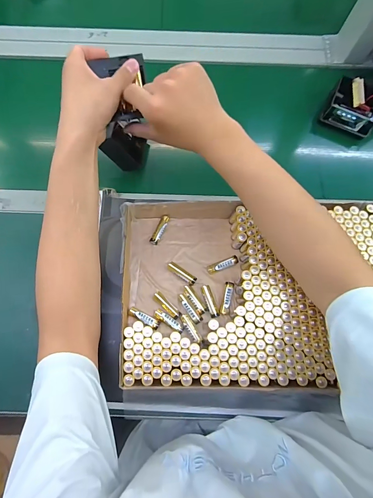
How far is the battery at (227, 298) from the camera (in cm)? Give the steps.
Endpoints: (230, 282), (224, 314)
True size ≈ 5.0 cm
Size in the image = √((230 − 224)² + (314 − 282)²) = 33 px
Focal length ≈ 290 px
Distance from the camera = focal length × true size ÷ size in the image = 290 × 5.0 ÷ 33 = 43.9 cm
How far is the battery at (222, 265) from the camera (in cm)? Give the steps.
Endpoints: (207, 271), (238, 258)
True size ≈ 5.2 cm
Size in the image = √((238 − 207)² + (271 − 258)²) = 34 px
Distance from the camera = focal length × true size ÷ size in the image = 290 × 5.2 ÷ 34 = 44.4 cm
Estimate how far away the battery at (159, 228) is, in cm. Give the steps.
Endpoints: (167, 215), (152, 244)
True size ≈ 5.3 cm
Size in the image = √((167 − 152)² + (244 − 215)²) = 33 px
Distance from the camera = focal length × true size ÷ size in the image = 290 × 5.3 ÷ 33 = 46.6 cm
